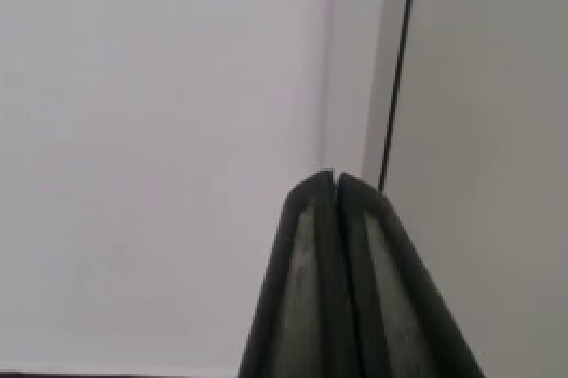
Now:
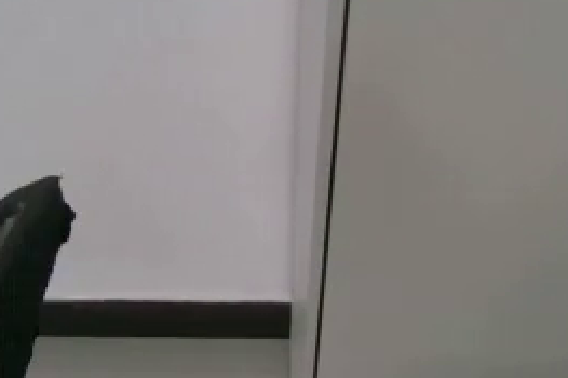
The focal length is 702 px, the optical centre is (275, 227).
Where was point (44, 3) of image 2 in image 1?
[47, 87]
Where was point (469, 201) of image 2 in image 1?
[513, 364]
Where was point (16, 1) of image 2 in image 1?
[17, 85]
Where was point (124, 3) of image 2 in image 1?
[133, 89]
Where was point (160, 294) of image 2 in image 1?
[169, 371]
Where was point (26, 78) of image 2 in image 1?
[28, 162]
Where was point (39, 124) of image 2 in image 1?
[42, 206]
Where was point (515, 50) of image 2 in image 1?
out of view
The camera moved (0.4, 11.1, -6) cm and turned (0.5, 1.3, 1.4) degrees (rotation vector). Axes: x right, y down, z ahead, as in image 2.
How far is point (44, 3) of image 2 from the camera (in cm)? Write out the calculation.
In image 1: (47, 87)
Lens distortion: small
Without the rotation = (47, 87) rotated by (-0.5, -1.3, -1.4) degrees = (26, 98)
Shift in y = 98 - 3 = 95 px
Pixels from centre = 98 - 227 = -129 px
Depth = (focal length * move down - pixels from centre * move ahead) / shift = (702 * 11.1 - (-129) * (-6)) / 95 = (7792.2 - 774) / 95 = 7018.2 / 95 = 73.9 cm
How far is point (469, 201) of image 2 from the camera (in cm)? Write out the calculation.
In image 1: (513, 364)
Lens distortion: small
Without the rotation = (513, 364) rotated by (-0.5, -1.3, -1.4) degrees = (499, 364)
Shift in y = 364 - 201 = 163 px
Pixels from centre = 364 - 227 = 137 px
Depth = (focal length * move down - pixels from centre * move ahead) / shift = (702 * 11.1 - 137 * (-6)) / 163 = (7792.2 - (-822)) / 163 = 8614.2 / 163 = 52.8 cm
